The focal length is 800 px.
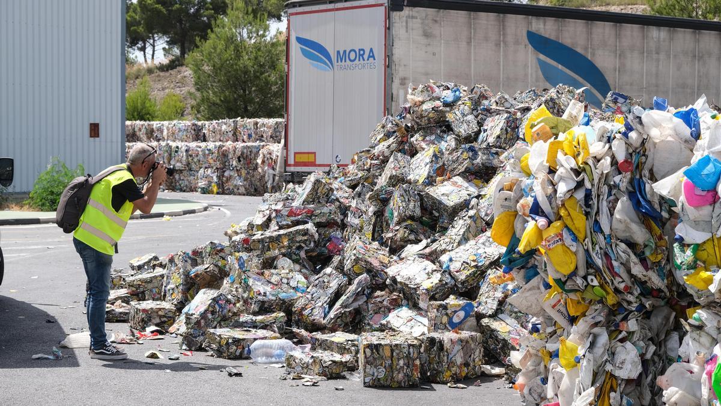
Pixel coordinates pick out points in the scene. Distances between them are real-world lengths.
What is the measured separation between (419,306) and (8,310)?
4.41 meters

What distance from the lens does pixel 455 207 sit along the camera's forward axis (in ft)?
26.6

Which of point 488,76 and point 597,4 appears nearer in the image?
point 488,76

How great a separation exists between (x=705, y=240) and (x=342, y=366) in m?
2.97

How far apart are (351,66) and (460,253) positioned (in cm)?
661

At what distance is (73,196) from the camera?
253 inches

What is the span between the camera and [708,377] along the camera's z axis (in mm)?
3809

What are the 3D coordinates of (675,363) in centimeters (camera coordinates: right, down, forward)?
(161, 82, 406)

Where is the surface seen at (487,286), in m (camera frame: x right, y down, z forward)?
(1.06, 0.69, 6.64)

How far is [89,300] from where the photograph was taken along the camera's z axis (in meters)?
6.49

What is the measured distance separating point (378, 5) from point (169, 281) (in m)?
6.36

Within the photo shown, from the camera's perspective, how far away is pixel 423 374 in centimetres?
589

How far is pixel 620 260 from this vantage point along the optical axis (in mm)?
4332

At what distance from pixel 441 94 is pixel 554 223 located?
246 inches

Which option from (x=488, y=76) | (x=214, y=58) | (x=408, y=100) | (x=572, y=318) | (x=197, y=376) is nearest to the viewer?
(x=572, y=318)

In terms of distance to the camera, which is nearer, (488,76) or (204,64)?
(488,76)

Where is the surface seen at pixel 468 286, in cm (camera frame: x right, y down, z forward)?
(94, 72, 688)

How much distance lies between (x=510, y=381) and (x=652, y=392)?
1.55 meters

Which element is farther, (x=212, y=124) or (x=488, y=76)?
(x=212, y=124)

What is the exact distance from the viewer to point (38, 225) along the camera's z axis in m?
17.5

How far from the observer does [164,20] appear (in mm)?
62688

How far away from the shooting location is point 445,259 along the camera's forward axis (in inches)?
282

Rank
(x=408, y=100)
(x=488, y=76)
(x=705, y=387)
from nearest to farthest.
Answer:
(x=705, y=387), (x=408, y=100), (x=488, y=76)
